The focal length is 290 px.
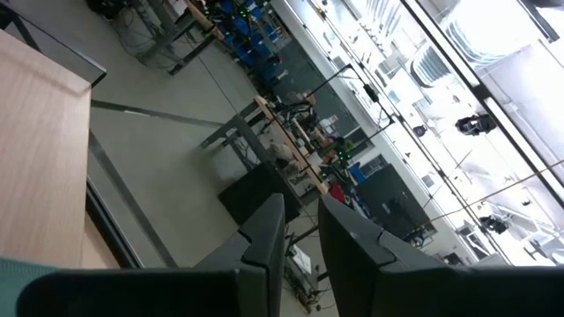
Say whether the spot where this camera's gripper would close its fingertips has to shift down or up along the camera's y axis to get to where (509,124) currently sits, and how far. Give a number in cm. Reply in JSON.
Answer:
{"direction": "up", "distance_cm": 27.2}

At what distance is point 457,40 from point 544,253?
3.101 metres

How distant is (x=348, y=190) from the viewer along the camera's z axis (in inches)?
123.17

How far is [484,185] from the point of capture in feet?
13.343

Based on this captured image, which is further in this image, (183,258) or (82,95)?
(183,258)

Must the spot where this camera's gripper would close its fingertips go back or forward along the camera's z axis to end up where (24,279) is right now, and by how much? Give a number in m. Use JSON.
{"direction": "forward", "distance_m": 0.103}

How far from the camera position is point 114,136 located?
2.053 metres

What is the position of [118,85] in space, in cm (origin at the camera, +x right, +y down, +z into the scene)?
(-140.7, -61.1, 248.9)

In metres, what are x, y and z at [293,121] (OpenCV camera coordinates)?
(0.143, -0.381, 3.222)

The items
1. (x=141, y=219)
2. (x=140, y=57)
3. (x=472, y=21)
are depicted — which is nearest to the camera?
(x=141, y=219)

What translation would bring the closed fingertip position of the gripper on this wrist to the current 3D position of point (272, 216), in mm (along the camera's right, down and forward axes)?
(-13, -1, -25)

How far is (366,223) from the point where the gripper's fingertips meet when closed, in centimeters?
3.1

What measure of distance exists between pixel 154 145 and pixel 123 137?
0.310m

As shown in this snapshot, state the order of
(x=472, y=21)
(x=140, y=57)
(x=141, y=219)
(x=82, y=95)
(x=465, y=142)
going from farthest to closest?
(x=465, y=142)
(x=140, y=57)
(x=472, y=21)
(x=141, y=219)
(x=82, y=95)

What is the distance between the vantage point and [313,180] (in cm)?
295.5

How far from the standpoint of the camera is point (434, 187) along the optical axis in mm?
4230

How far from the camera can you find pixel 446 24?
109.20 inches

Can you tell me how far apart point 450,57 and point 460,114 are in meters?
2.050

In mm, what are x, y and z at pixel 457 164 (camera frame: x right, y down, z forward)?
(2555, 119, 4108)

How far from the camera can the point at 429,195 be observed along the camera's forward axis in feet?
13.937

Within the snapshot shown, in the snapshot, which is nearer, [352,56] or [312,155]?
[312,155]

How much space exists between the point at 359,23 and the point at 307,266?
139.65 inches

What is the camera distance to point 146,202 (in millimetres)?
1941

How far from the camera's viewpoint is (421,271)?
0.048 metres

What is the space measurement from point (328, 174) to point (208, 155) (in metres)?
1.348

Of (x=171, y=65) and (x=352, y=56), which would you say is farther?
(x=352, y=56)

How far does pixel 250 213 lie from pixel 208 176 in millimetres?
564
